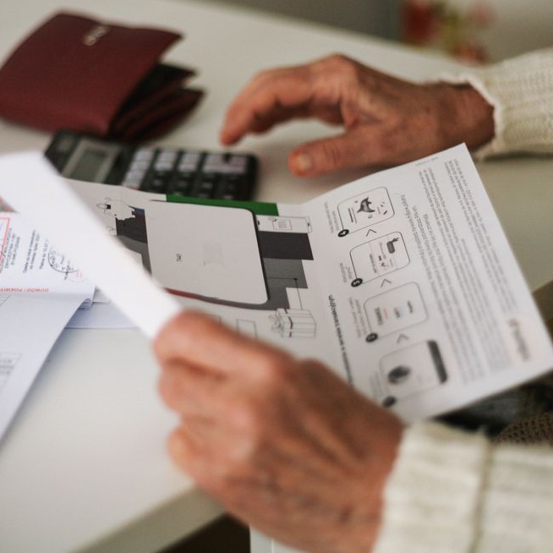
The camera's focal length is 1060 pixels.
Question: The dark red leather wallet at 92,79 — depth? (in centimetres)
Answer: Depth: 60.7cm.

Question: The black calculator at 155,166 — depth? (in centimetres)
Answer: Depth: 55.9cm.

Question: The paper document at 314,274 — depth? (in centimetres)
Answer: Depth: 47.2cm.

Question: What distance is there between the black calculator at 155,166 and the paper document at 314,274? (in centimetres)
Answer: Straight line: 12.7cm.

